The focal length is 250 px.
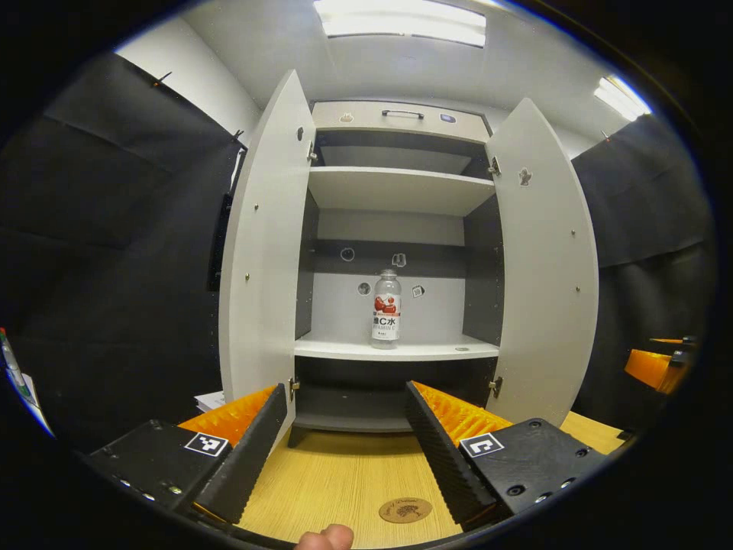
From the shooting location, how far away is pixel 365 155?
0.64 meters

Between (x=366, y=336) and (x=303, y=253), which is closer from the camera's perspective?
(x=303, y=253)

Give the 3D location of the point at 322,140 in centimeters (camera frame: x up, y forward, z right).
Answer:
(41.4, 56.4, -11.2)

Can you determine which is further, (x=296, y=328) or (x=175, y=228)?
(x=175, y=228)

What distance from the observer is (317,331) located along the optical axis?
0.70 m

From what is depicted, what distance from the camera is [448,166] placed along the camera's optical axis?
0.66 meters

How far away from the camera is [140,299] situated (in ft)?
1.80

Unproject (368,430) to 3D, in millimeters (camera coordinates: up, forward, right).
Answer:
(-368, 415, 11)

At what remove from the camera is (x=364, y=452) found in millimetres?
457

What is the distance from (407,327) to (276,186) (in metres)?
0.57

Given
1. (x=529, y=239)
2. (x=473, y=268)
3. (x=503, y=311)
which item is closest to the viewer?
(x=529, y=239)

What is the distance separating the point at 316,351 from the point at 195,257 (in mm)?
748

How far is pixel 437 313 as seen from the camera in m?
0.72

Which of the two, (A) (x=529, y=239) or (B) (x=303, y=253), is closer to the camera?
(A) (x=529, y=239)

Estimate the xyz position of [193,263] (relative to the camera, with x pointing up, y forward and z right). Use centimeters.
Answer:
(5.8, 80.1, -69.0)

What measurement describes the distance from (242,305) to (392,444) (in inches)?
22.97

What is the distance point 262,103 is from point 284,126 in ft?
7.89

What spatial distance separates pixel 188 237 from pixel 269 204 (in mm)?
749

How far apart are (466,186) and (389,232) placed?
28.6 cm

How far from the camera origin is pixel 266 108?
0.811 feet

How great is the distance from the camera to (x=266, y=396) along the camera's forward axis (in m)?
0.12

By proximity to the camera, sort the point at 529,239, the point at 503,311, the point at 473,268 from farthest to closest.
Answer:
the point at 473,268 → the point at 503,311 → the point at 529,239

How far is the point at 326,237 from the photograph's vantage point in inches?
28.36
